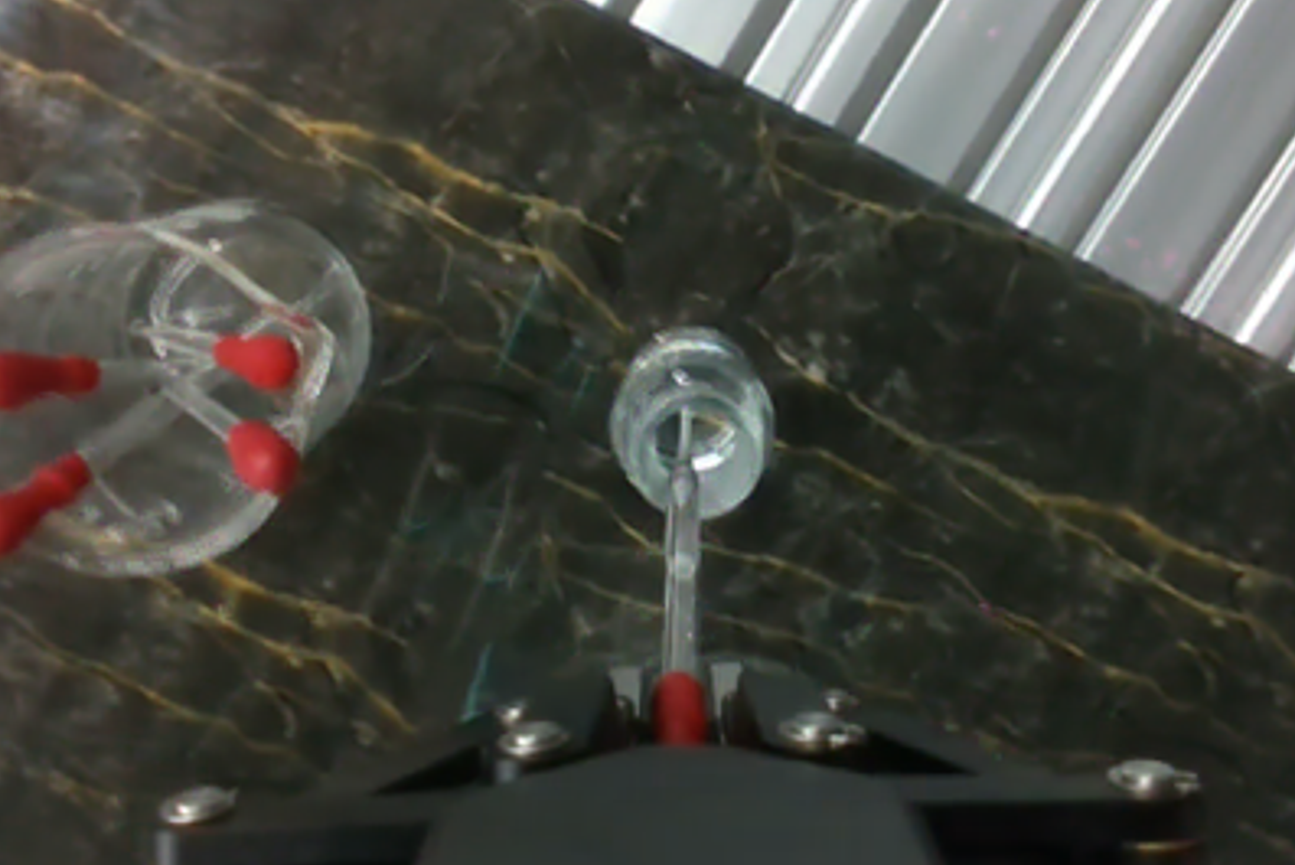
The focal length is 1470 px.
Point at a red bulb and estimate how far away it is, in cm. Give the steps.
Pixel: (259, 357)
Endpoints: (216, 363), (298, 363)
Apparent size = 298 - 216 = 82 px
Physical size ≈ 2.5 cm
Depth = focal length · physical size / apparent size = 1470 · 2.5 / 82 = 44.8 cm
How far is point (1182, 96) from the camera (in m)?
0.469
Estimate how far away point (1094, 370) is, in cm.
47.5
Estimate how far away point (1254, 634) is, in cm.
48.4
